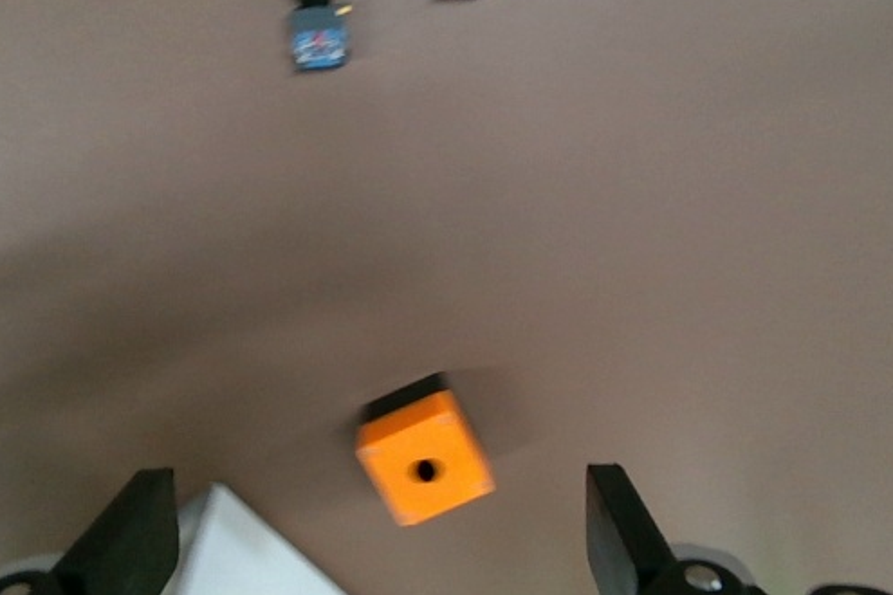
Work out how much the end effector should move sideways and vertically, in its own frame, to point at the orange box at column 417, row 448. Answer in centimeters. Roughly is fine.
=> 1 cm right, then 14 cm down
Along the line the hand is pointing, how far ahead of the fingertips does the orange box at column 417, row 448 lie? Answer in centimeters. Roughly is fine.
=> ~34 cm
